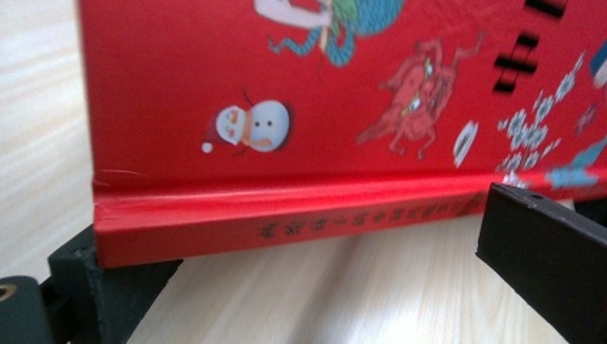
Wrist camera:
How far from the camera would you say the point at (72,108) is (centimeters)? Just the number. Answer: 17.5
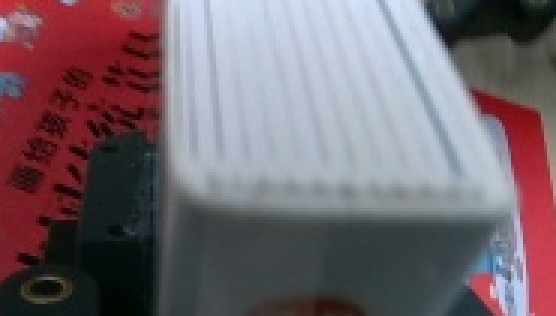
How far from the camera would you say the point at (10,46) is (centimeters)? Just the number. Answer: 21.1
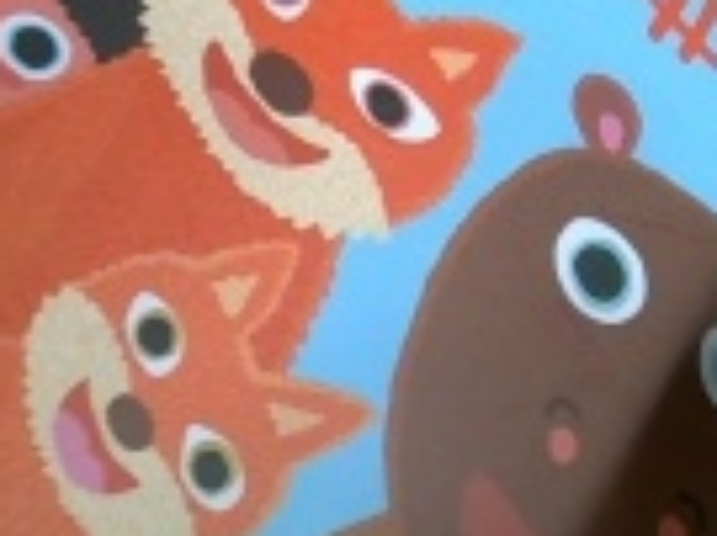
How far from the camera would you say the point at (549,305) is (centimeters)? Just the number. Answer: 9.3
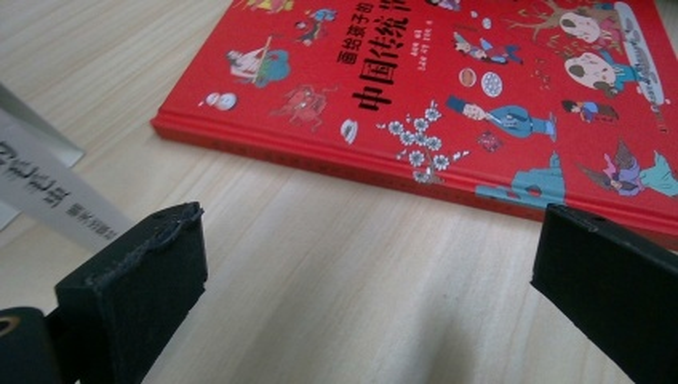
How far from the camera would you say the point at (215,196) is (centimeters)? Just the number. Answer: 14.4
